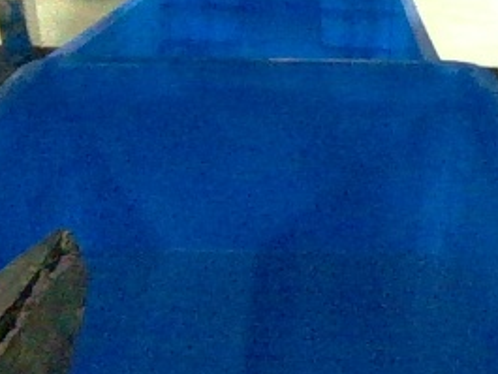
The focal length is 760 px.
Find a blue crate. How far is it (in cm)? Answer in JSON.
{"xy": [220, 19], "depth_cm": 100.6}
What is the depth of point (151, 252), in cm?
59.4
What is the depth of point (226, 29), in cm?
101.1
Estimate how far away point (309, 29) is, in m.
1.017
